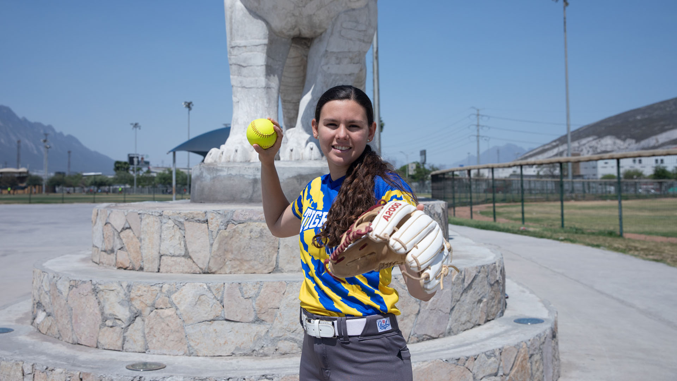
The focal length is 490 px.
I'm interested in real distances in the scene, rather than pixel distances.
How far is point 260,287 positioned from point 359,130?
1.55m

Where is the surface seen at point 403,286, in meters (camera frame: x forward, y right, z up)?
(2.71, 0.35, -0.53)

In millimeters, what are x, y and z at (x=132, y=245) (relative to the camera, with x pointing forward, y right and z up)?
(3174, -1322, -350)

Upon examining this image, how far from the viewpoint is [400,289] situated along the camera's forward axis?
2701mm

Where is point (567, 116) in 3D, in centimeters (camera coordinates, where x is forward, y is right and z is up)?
(3462, 1605, 518)

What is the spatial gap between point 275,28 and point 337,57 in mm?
567

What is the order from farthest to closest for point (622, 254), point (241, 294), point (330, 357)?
point (622, 254)
point (241, 294)
point (330, 357)

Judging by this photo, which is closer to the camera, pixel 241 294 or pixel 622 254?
pixel 241 294

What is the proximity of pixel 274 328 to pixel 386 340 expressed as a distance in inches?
56.5

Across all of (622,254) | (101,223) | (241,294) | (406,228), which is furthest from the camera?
(622,254)

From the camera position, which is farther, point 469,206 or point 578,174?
point 578,174

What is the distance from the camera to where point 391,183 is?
4.06 ft

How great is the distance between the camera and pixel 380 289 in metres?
1.32

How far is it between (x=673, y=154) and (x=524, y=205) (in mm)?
13470

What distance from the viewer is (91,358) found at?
2557 mm

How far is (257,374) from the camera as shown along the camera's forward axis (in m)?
2.24

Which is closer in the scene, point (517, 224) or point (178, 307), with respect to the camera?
point (178, 307)

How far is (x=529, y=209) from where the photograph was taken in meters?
20.1

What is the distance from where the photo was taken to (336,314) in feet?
4.25

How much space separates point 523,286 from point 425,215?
343 centimetres

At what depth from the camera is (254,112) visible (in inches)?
158

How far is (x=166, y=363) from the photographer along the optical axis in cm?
246

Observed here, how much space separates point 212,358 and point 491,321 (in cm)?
170
